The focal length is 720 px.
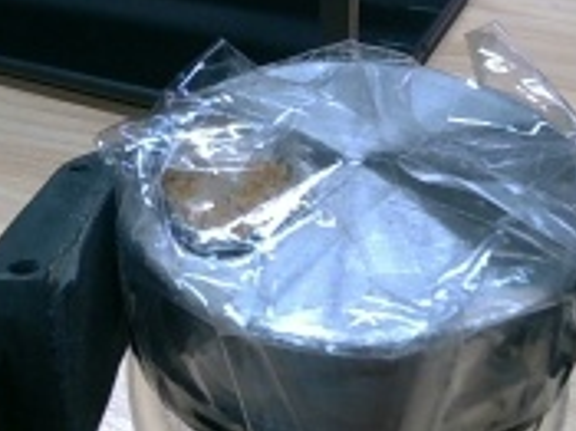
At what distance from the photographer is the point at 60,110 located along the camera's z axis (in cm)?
26.1

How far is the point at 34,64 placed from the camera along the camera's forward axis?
0.888 ft

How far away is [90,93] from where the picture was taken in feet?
0.870

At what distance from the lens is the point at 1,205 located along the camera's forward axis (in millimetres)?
220

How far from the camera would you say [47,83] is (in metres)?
0.271

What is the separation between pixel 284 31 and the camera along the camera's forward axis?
29.3cm
